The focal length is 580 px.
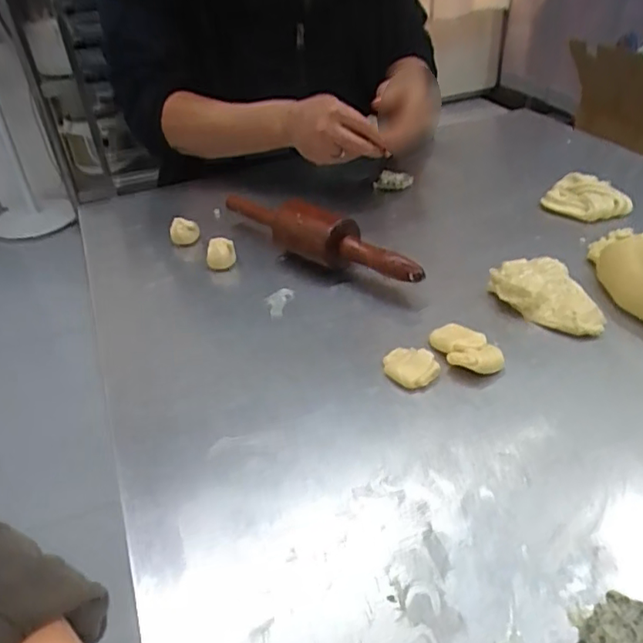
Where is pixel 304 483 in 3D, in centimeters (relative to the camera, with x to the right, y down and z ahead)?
(-1.3, 12.1, 43.3)

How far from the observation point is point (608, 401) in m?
0.488

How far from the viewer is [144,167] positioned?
198.8 centimetres

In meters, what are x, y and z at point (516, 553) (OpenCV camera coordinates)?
(0.128, 0.152, 0.381)

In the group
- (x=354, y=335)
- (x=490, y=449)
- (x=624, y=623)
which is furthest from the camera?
(x=354, y=335)

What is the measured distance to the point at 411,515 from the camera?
40.4 centimetres

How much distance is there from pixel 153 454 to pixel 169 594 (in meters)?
0.134

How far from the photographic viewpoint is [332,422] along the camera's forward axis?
47.7 cm

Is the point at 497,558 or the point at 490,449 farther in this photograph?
the point at 490,449

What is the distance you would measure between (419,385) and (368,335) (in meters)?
0.087

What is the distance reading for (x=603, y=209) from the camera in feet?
2.423

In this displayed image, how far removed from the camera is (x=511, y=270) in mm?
597

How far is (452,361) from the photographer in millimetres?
513

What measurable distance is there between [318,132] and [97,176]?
5.716 feet

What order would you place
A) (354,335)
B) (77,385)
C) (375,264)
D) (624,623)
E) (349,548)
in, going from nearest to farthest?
(624,623), (349,548), (354,335), (375,264), (77,385)

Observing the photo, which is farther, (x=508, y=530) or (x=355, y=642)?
(x=508, y=530)

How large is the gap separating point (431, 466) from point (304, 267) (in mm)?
310

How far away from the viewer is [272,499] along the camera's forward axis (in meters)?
0.423

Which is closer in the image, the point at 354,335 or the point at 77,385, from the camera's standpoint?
the point at 354,335

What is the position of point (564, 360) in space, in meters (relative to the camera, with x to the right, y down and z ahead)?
(0.223, 0.036, 0.533)

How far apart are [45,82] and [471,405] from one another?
81.51 inches

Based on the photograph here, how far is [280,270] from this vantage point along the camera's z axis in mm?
689

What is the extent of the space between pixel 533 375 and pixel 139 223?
1.679ft
